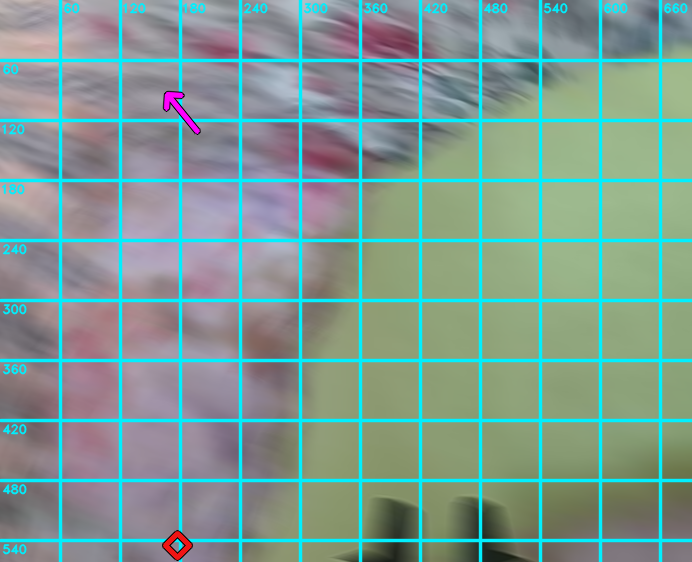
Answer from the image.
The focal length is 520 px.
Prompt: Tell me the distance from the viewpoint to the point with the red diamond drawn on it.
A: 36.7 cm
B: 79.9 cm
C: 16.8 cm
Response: A

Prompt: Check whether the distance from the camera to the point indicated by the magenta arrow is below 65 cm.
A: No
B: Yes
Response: B

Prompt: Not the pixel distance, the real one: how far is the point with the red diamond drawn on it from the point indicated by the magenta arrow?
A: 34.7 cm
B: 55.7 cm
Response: A

